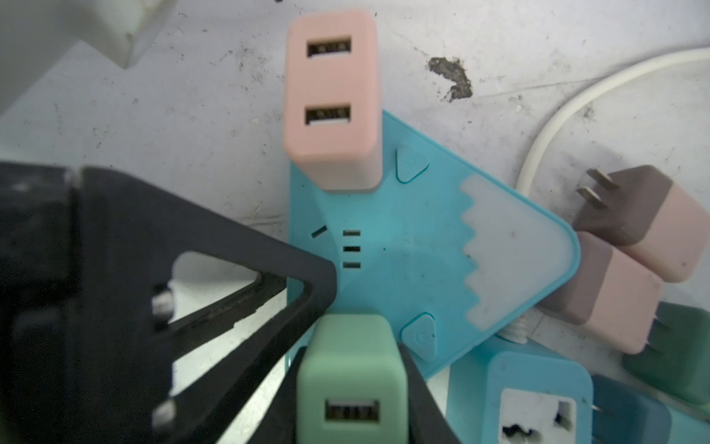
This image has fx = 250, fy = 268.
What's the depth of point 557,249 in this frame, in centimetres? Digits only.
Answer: 9.8
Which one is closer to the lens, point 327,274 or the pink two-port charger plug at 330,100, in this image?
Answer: pink two-port charger plug at 330,100
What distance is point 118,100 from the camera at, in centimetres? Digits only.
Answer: 14.0
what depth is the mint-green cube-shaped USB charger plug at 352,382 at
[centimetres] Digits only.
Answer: 6.0
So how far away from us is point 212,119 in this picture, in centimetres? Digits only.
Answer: 14.3
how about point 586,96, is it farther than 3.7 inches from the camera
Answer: yes
